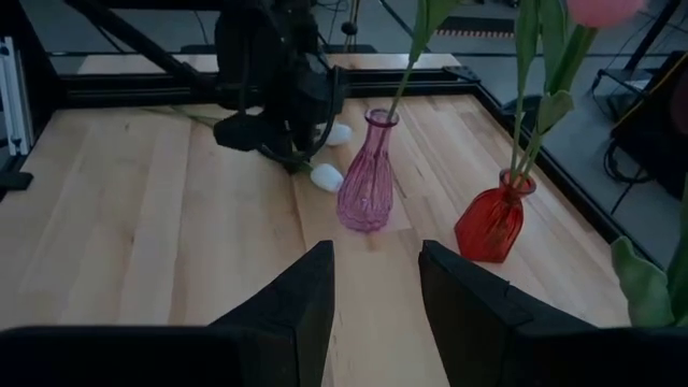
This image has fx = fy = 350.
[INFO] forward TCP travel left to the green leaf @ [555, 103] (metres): 0.132
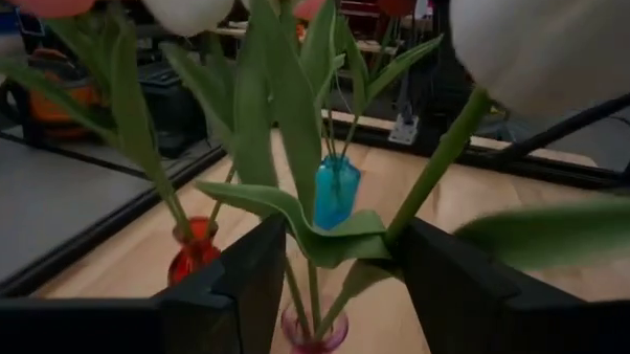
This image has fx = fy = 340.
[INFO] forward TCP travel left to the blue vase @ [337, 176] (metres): 0.325
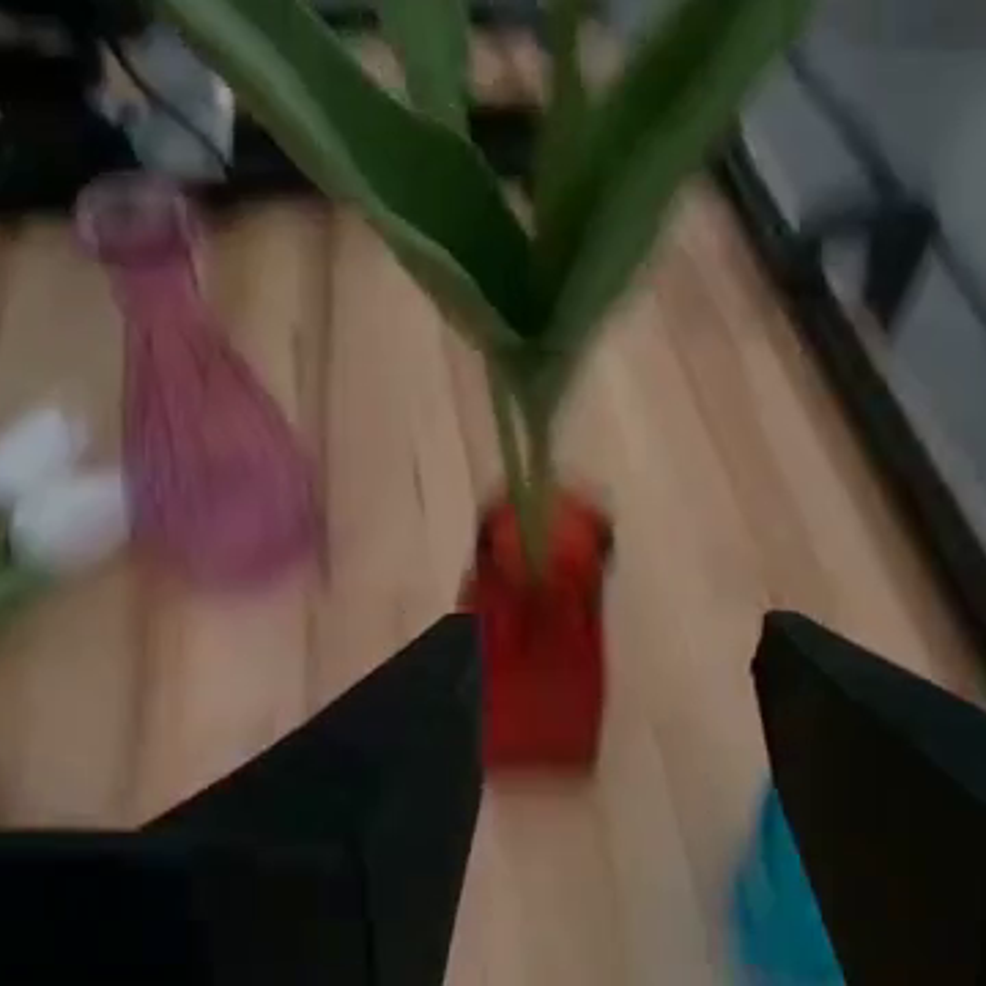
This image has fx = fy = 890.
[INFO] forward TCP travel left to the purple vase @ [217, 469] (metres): 0.189
